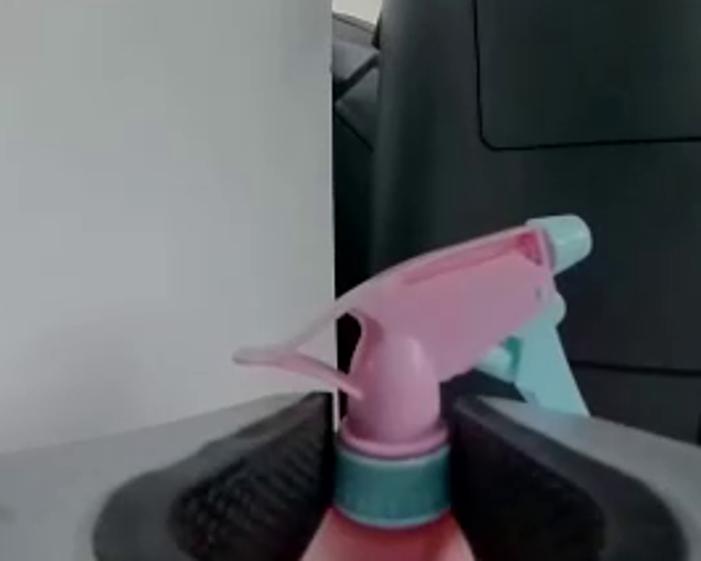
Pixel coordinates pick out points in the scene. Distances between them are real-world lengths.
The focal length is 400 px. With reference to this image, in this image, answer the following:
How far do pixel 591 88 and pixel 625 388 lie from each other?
0.182 meters

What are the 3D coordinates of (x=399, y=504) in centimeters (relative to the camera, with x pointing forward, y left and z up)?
(11.0, -1.3, -6.5)

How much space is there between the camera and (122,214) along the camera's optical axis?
0.179 m

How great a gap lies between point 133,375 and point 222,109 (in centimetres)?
14.8

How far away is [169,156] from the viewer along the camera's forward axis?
7.43 inches

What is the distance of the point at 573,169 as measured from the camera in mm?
208

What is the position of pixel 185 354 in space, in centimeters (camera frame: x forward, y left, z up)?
(21.1, 8.9, -4.1)

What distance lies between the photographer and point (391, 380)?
0.109m

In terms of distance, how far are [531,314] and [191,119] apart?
18.5 cm

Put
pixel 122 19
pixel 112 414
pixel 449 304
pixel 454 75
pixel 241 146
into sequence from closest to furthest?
pixel 449 304 → pixel 122 19 → pixel 112 414 → pixel 241 146 → pixel 454 75

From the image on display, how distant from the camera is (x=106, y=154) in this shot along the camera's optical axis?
0.551 ft

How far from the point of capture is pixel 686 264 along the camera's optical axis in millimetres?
179

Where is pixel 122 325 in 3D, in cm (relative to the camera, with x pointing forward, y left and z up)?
(18.6, 11.2, -2.5)

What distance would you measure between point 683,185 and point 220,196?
25.8 cm

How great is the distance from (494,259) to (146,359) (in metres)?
0.176

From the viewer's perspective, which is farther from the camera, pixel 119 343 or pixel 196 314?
pixel 196 314

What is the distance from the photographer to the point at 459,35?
0.776 ft

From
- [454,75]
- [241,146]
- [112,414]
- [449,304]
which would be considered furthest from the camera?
[454,75]

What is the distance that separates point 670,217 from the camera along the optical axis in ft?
0.592

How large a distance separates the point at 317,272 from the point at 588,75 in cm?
21.2

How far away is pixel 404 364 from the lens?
0.356ft

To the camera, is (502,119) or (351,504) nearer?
(351,504)

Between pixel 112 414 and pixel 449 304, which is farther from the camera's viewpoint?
pixel 112 414
